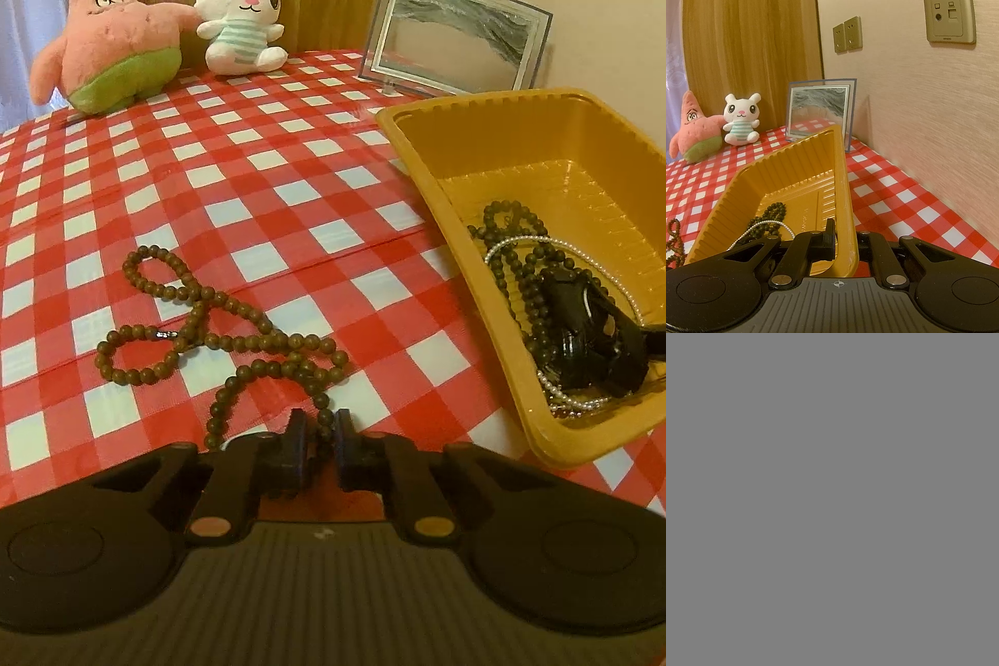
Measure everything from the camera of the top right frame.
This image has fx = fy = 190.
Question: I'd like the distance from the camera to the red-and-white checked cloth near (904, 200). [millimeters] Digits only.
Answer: 301

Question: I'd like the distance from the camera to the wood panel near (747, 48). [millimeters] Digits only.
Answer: 539

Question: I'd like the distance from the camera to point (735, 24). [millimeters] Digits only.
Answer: 476

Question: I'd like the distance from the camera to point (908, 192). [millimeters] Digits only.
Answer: 316

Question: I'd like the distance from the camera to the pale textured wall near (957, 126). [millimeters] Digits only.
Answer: 228

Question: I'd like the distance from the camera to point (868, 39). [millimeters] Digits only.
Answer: 364

